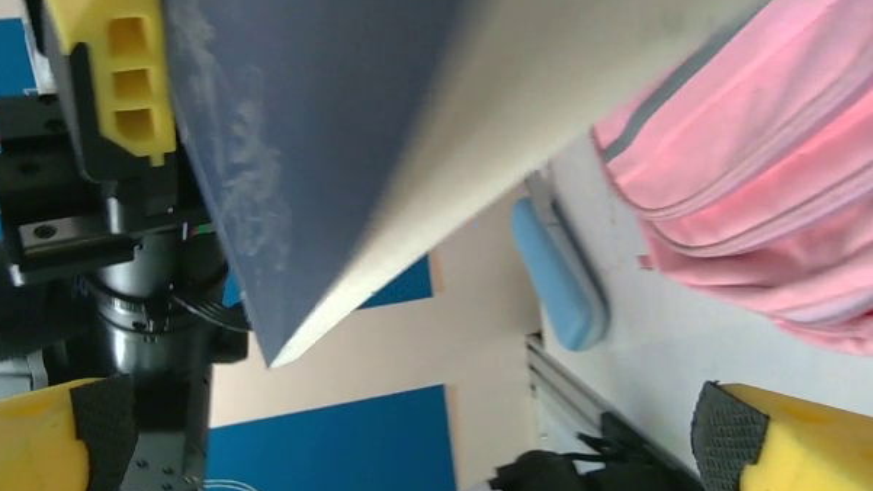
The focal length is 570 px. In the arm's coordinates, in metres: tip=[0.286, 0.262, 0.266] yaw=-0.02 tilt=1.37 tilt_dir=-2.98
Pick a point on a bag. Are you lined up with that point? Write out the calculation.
Bag: at (757, 118)
Spot straight below the gripper: right of the image
Offset right in the image ≈ -0.128 m
Offset up in the image ≈ -0.033 m
Image right, in the arm's axes = (cos(yaw), sin(yaw)) = (cos(-0.02), sin(-0.02)) = (1.000, -0.020)
Image up, in the arm's axes = (-sin(yaw), cos(yaw)) = (0.020, 1.000)
Move = offset right · image right + offset up · image up = -0.128 · (1.000, -0.020) + (-0.033) · (0.020, 1.000) = (-0.129, -0.030) m
Target = tip + move = (0.286, 0.262) + (-0.129, -0.030) = (0.157, 0.232) m
Distance to move = √((-0.129)² + (-0.030)²) = 0.132 m
Lined up (within 0.02 m)? 0.132 ≥ 0.02, so no
